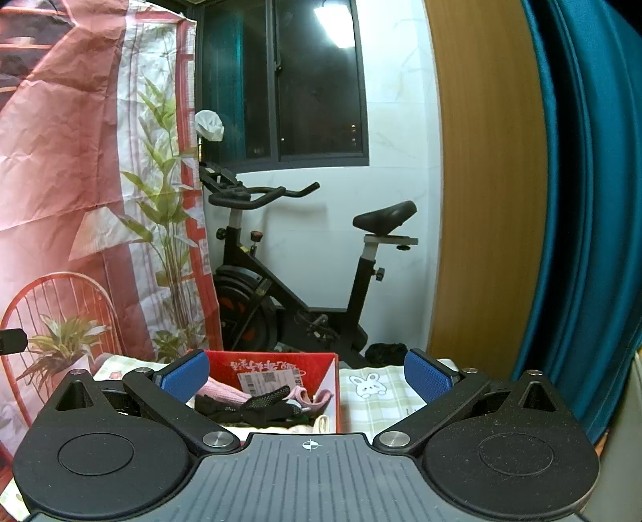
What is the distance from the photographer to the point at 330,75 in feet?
4.265

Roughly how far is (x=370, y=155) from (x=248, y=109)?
81.0 centimetres

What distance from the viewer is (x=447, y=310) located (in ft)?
2.504

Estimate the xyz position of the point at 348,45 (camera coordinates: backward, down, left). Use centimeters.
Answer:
(-120.7, -123.5, -21.7)

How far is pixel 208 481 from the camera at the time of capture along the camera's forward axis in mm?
44

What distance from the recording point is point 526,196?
585mm

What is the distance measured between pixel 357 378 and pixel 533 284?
1.784 ft

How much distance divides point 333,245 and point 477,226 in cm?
84.1

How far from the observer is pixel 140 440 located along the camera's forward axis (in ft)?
0.168

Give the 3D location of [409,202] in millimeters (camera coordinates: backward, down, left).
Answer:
(-979, -274, -356)

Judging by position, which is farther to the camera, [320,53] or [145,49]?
[320,53]

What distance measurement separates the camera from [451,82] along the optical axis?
0.563 meters

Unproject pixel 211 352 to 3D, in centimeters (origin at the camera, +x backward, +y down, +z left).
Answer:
(-57.9, 14.6, 19.4)

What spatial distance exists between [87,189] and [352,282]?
1.204 m

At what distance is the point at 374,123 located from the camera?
3.956 ft

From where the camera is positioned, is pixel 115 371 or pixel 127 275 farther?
pixel 127 275

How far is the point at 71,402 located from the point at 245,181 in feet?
5.073

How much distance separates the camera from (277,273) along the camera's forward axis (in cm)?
156.9

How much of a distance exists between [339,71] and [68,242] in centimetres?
143.6

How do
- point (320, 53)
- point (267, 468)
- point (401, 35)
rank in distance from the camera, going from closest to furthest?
point (267, 468) → point (401, 35) → point (320, 53)

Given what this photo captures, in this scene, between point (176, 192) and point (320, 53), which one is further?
point (320, 53)

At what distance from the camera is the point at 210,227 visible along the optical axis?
134.9cm

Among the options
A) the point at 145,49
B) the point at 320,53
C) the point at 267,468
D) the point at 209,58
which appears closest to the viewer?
the point at 267,468
